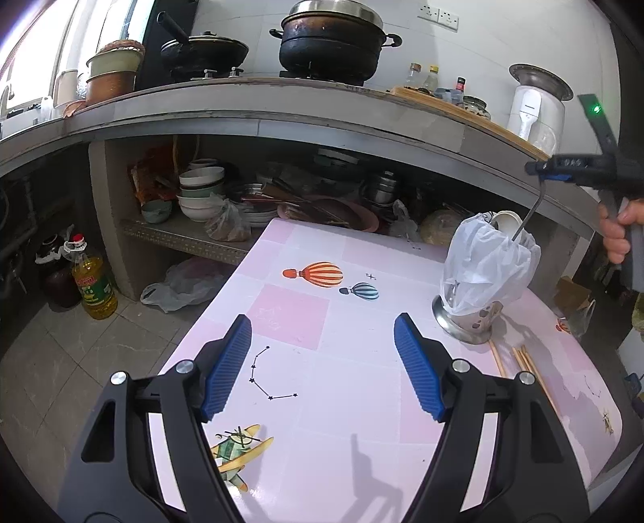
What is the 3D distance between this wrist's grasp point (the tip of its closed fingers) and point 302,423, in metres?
0.14

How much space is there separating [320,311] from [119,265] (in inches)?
34.63

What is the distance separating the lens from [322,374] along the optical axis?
0.807 feet

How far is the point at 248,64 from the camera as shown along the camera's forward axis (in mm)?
771

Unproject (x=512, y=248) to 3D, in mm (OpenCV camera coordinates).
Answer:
(229, -9, 235)

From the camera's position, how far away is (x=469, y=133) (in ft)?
1.10

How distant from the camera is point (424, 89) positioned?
68.5 centimetres

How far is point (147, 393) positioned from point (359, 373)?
0.768 feet

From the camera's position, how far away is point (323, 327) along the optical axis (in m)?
0.31

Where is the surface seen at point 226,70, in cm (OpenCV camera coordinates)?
(-31.4, -60.1, 58.7)

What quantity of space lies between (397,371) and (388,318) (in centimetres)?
9.1

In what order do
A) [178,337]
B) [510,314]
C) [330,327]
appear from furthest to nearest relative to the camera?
[178,337], [510,314], [330,327]

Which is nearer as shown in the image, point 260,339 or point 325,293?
point 260,339

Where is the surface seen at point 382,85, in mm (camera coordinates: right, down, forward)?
(220, -641, 754)

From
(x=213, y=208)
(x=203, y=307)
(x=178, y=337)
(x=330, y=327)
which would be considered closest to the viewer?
(x=330, y=327)

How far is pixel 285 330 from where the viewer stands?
29.0 cm

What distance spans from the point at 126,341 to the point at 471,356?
1.01 metres

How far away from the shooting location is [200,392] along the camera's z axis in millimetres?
64

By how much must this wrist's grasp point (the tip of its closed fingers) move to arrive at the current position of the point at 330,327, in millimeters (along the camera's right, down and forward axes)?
(9, 57, 178)

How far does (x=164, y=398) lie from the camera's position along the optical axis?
55mm

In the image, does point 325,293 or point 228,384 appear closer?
point 228,384

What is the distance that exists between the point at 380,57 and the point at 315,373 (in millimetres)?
1010

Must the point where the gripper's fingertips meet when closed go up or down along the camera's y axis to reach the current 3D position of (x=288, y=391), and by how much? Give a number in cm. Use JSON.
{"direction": "down", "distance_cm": 10.2}

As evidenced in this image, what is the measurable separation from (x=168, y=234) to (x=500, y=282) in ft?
2.63

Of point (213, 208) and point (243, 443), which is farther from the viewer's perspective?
point (213, 208)

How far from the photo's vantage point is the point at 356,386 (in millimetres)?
238

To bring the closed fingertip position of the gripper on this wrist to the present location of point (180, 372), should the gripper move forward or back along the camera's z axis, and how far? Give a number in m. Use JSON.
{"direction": "back", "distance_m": 0.063}
